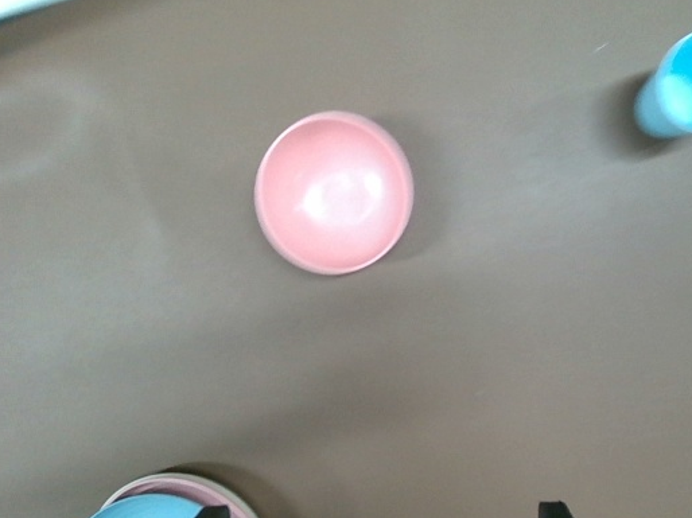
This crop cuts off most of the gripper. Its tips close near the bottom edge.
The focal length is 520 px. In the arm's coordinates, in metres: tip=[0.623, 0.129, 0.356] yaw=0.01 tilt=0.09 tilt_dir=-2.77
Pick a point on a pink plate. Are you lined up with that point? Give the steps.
Pink plate: pixel (333, 187)
Spot straight below the gripper: (438, 327)
Gap right in the image ~ -0.098 m
Gap up in the image ~ 0.136 m
Image right, in the arm's axes = (cos(yaw), sin(yaw)) = (cos(0.01), sin(0.01)) = (1.000, 0.010)
Image up, in the arm's axes = (-sin(yaw), cos(yaw)) = (-0.010, 1.000)
Move = gap right * image right + gap up * image up = -0.098 * (1.000, 0.010) + 0.136 * (-0.010, 1.000) = (-0.099, 0.135) m
New position = tip + move = (0.623, 0.129) + (-0.099, 0.135) = (0.524, 0.264) m
Length of the move = sqrt((-0.099)**2 + 0.135**2) = 0.167 m
Lined up (within 0.02 m)? 0.167 >= 0.02, so no
